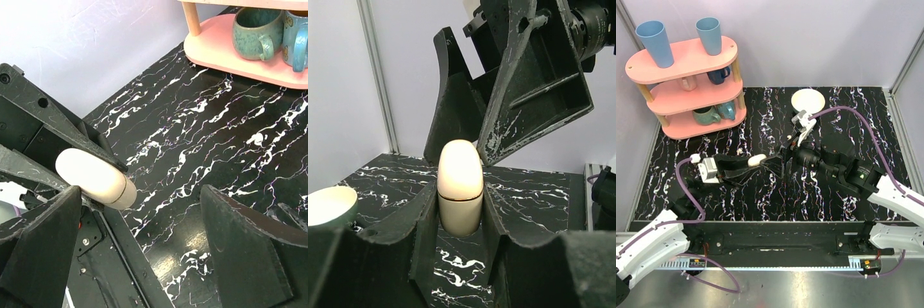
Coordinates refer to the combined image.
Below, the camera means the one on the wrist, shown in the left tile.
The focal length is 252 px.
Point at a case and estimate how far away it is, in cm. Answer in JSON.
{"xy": [94, 178], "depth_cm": 14.9}
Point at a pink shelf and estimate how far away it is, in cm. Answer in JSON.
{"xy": [217, 48], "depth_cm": 62.4}
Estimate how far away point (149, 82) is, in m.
0.700
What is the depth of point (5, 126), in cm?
19.8
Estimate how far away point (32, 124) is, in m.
0.206
